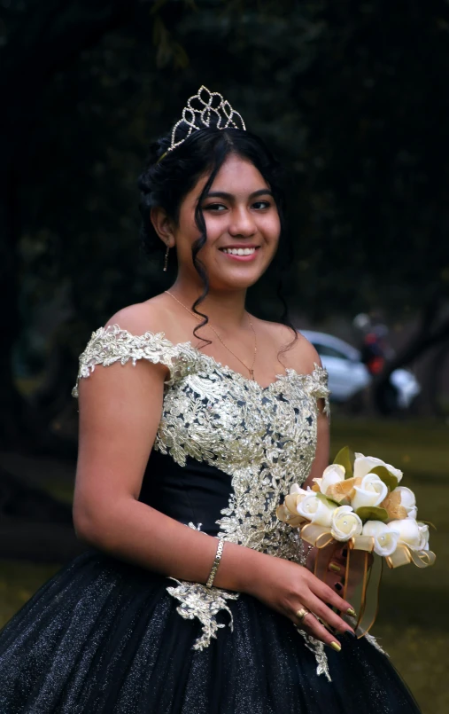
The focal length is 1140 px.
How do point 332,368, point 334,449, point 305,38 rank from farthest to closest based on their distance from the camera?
point 332,368
point 334,449
point 305,38

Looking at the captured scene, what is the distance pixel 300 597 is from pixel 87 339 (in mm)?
16770

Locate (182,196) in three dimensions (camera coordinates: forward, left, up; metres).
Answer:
(3.14, 0.11, 0.44)

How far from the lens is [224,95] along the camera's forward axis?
13.7m

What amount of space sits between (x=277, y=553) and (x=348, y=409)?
1075 inches

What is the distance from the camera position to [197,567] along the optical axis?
2.82 m

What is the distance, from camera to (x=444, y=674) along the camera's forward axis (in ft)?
21.5

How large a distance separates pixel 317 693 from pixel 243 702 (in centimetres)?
21

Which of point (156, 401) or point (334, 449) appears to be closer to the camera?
point (156, 401)

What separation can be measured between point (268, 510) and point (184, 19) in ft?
30.0

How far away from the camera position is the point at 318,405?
3.50 m

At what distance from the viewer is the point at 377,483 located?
2840 mm

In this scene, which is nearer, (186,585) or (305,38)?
(186,585)

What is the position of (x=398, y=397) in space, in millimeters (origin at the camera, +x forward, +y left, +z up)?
(31562, -4795, -1125)

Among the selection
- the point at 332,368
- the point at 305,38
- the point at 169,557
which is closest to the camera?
the point at 169,557

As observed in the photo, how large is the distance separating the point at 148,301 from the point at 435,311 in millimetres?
27242

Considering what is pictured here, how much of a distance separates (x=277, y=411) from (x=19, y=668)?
960 millimetres

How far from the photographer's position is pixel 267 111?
16359mm

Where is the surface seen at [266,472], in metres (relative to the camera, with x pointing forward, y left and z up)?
(3.10, -0.11, -0.31)

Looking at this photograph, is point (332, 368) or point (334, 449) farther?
point (332, 368)

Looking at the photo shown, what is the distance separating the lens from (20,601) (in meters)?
7.80

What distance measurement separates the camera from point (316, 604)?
274 cm

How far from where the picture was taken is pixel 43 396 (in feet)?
69.3
